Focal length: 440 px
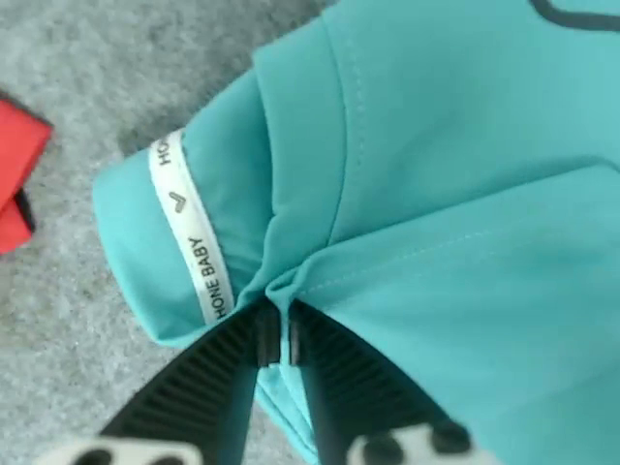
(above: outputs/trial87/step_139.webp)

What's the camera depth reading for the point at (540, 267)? 13.7 centimeters
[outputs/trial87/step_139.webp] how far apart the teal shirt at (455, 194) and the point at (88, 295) 13.1 centimeters
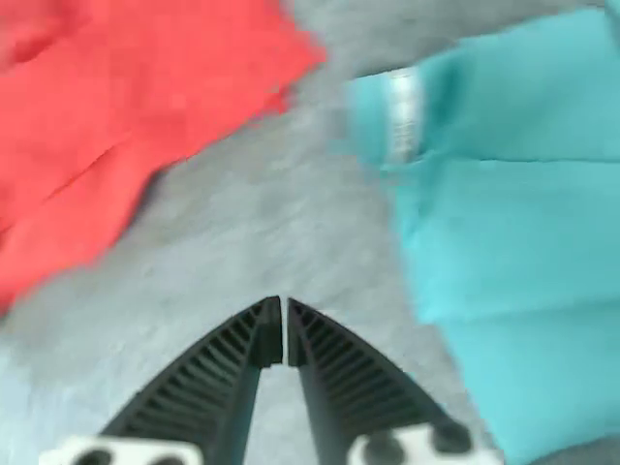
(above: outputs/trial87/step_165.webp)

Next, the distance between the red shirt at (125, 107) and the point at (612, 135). 24.4 centimeters
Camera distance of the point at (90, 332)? 28.3 centimeters
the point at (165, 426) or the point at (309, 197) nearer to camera the point at (165, 426)
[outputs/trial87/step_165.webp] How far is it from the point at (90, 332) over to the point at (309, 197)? 16.9 centimeters
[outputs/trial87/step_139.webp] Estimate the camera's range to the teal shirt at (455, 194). 13.0 centimeters
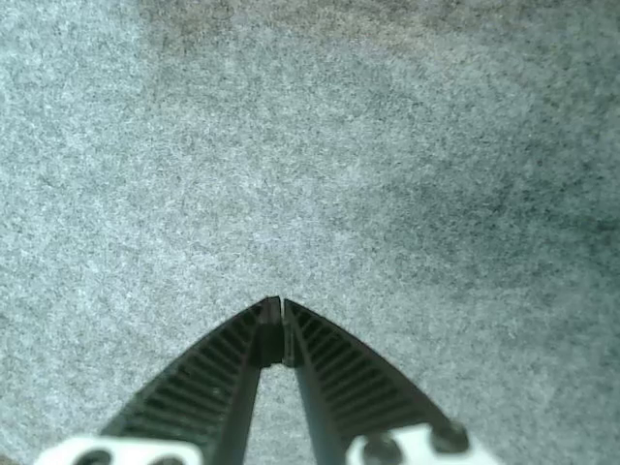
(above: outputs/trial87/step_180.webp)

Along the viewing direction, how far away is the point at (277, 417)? 22.1 centimeters
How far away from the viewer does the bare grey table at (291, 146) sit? 20.7 centimeters
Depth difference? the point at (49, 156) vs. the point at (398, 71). 3.6 centimeters
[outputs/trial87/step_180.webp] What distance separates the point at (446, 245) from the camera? 19.8 centimeters
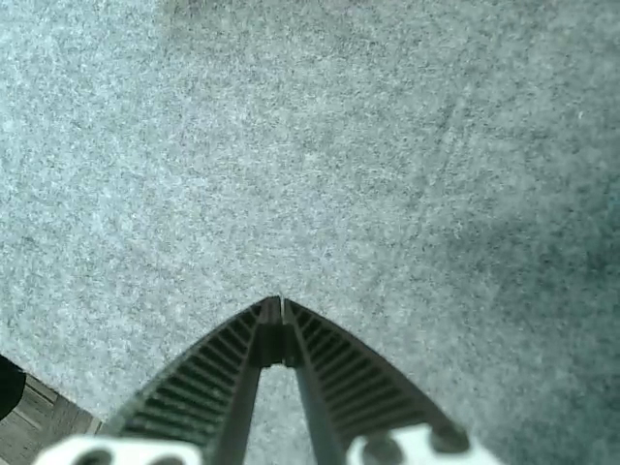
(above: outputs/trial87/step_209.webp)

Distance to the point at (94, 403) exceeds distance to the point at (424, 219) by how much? 4.7 centimeters
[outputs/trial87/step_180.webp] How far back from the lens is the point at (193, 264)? 22.2 centimeters
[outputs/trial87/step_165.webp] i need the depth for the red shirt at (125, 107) 23.1 centimeters
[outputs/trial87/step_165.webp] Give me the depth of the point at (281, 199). 24.8 centimeters
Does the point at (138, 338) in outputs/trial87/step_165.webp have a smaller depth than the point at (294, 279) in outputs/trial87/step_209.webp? no
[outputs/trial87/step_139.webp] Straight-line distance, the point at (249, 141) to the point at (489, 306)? 9.0 centimeters
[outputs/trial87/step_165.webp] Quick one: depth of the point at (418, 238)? 23.4 centimeters
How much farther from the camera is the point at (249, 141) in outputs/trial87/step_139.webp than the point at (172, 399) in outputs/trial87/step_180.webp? 2.7 centimeters
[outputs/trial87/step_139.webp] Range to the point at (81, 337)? 16.4 centimeters
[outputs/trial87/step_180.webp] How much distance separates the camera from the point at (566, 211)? 18.8 centimeters
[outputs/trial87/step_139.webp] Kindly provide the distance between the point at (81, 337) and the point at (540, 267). 16.2 centimeters
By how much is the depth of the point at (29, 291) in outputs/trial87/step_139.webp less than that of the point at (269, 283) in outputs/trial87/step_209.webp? 8.3 centimeters
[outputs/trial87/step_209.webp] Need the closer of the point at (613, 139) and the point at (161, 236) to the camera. the point at (613, 139)
